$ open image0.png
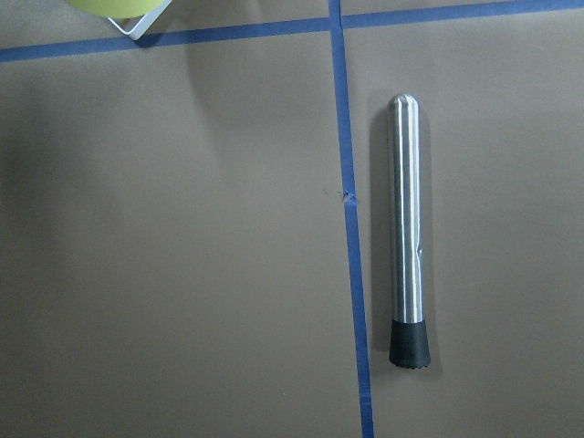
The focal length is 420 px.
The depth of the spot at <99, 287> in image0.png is 34 cm.
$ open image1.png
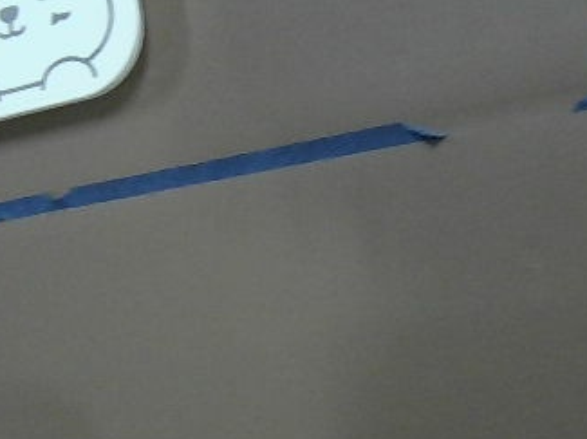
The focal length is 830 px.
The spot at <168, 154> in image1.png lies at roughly 39 cm from the camera.
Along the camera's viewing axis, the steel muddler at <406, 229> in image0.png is 32 cm out.
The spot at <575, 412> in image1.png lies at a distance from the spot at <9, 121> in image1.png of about 30 cm.
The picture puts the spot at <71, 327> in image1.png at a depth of 41 cm.
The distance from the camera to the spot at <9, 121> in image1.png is 42 cm.
